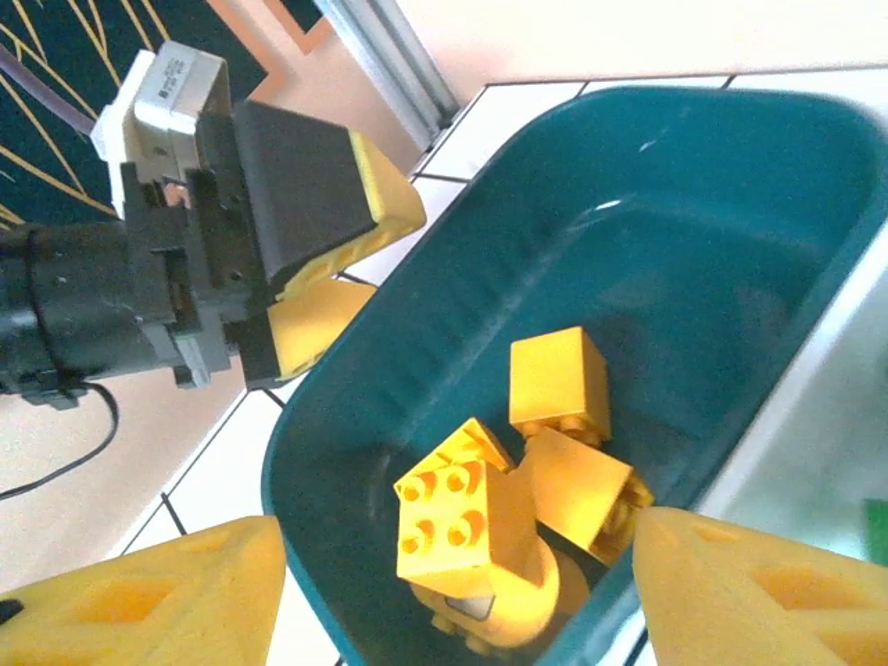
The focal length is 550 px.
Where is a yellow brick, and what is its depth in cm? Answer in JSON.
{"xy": [466, 526], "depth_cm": 16.6}
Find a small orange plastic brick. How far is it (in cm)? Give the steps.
Position in the image: (590, 496)
Opposite edges: (554, 529), (603, 453)
Apparent size = √((603 − 554)² + (529 − 453)²) = 90 px
Real size ≈ 3.1 cm
Depth = focal length × real size ÷ apparent size = 550 × 3.1 ÷ 90 = 18.9 cm
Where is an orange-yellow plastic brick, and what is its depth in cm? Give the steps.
Position in the image: (557, 371)
Opposite edges: (559, 330), (559, 430)
Apparent size = 430 − 330 = 100 px
Real size ≈ 4.1 cm
Depth = focal length × real size ÷ apparent size = 550 × 4.1 ÷ 100 = 22.6 cm
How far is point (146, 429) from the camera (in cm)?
42.2
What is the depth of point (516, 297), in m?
0.295
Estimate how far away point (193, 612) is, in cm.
6.3
